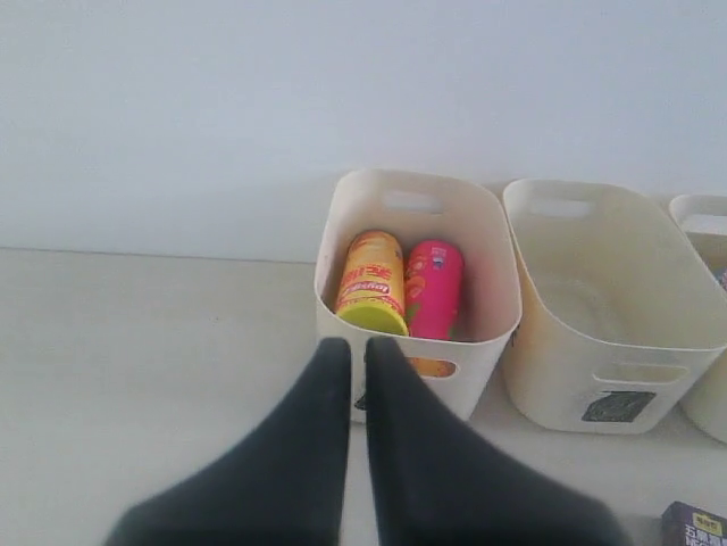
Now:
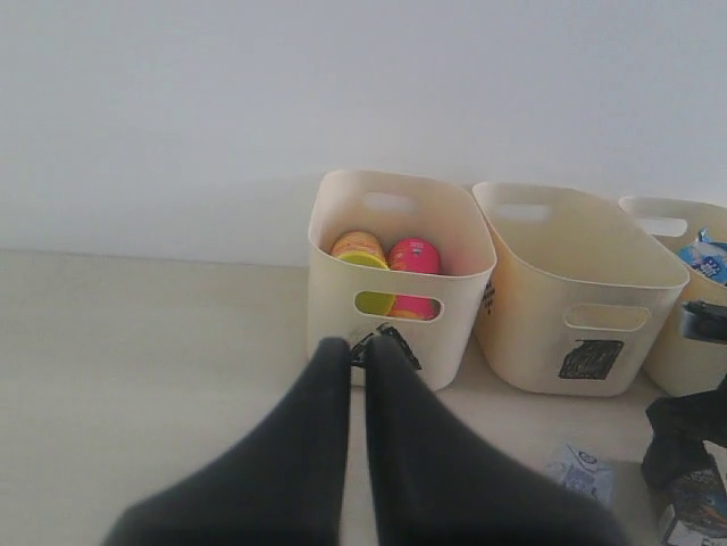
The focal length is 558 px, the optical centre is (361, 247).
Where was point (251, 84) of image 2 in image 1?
[254, 84]
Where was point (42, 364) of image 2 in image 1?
[52, 398]
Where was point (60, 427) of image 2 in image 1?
[71, 477]
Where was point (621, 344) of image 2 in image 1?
[653, 394]
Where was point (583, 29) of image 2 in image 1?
[647, 15]
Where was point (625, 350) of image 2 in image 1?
[656, 399]
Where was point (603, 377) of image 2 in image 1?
[630, 420]
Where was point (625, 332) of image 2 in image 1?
[658, 385]
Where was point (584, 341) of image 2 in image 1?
[612, 392]
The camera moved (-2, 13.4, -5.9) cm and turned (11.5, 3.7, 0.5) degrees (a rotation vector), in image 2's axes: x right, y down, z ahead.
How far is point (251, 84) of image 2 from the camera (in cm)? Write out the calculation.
Same point in image 1: (254, 84)
Lens distortion: small
Corrected for the turn = (254, 84) rotated by (-11.5, -3.7, -0.5) degrees = (220, 200)
Parallax in y = 200 - 84 = 116 px
Pixels from centre = 200 - 247 = -47 px
Depth = (focal length * move down - pixels from centre * move ahead) / parallax = (558 * 13.4 - (-47) * (-5.9)) / 116 = (7477.2 - 277.3) / 116 = 7199.9 / 116 = 62.1 cm
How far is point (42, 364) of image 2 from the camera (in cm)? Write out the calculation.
Same point in image 1: (52, 398)
Lens distortion: small
Corrected for the turn = (52, 398) rotated by (-11.5, -3.7, -0.5) degrees = (-23, 540)
Parallax in y = 540 - 364 = 176 px
Pixels from centre = 540 - 247 = 293 px
Depth = (focal length * move down - pixels from centre * move ahead) / parallax = (558 * 13.4 - 293 * (-5.9)) / 176 = (7477.2 - (-1728.7)) / 176 = 9205.9 / 176 = 52.3 cm
